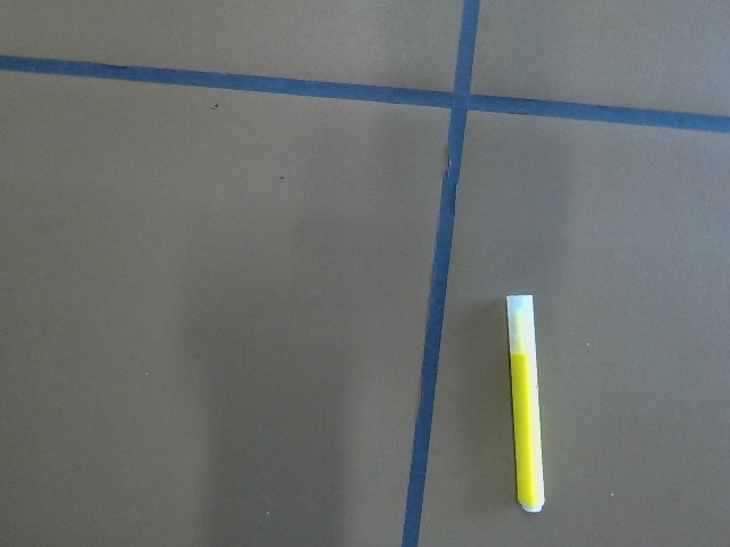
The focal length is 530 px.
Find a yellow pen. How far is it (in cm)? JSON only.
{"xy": [520, 312], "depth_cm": 33.0}
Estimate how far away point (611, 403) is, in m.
0.330
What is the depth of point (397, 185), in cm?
34.0
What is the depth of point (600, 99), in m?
0.333
